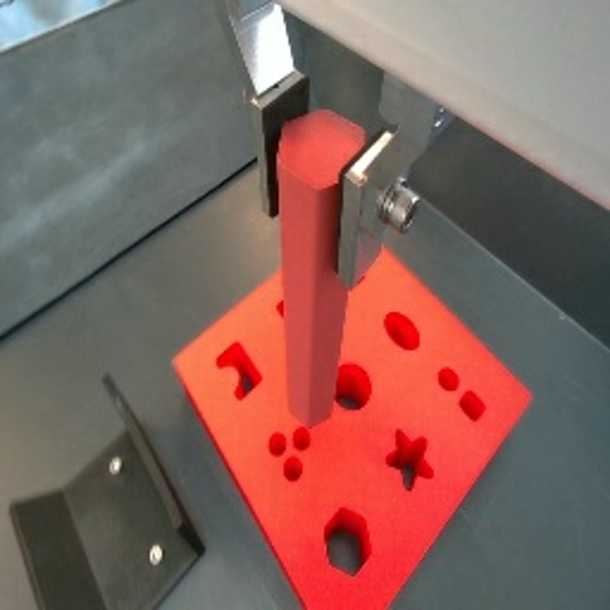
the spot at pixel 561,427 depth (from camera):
0.358 m
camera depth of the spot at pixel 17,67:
0.419 m
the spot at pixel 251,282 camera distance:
0.446 m
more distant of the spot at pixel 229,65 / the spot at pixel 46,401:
The spot at pixel 229,65
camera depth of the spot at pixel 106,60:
0.460 m
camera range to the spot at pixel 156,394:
0.380 m
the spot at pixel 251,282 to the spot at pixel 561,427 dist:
0.342 m
